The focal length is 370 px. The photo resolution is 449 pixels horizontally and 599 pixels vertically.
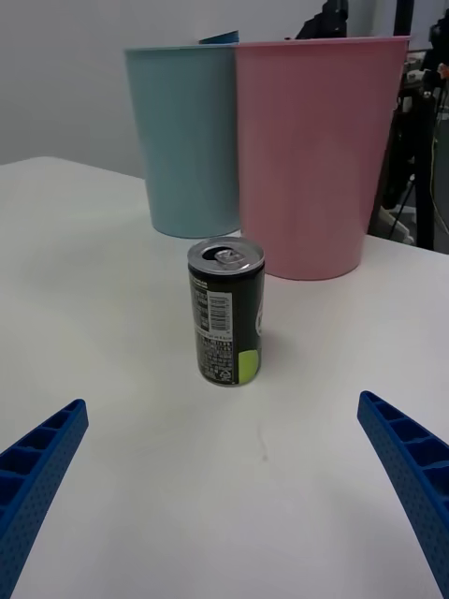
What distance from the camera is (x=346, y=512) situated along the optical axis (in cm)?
20.5

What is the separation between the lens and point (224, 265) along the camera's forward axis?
0.24 metres

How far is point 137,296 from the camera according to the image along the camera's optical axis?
1.296ft

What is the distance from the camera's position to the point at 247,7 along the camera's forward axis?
2.00 meters

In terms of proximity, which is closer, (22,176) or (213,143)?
(213,143)

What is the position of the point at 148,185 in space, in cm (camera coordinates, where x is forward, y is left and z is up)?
(50.1, 9.9, 15.9)

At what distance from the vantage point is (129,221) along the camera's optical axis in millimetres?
568

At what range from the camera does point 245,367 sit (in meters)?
0.28

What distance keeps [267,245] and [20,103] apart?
4.488 ft

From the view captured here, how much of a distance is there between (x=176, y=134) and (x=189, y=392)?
0.30 meters

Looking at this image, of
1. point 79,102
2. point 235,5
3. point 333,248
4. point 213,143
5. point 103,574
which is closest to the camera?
point 103,574

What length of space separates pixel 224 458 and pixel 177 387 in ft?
0.24

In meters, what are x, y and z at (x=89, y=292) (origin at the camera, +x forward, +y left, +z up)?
(0.404, 0.144, 0.011)

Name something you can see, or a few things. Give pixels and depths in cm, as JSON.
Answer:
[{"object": "can", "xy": [227, 311], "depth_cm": 24.3}]

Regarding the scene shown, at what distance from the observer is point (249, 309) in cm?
24.7

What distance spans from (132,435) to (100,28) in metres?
1.72

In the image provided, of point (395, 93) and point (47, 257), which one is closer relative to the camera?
point (395, 93)

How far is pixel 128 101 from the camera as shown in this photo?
5.380 ft
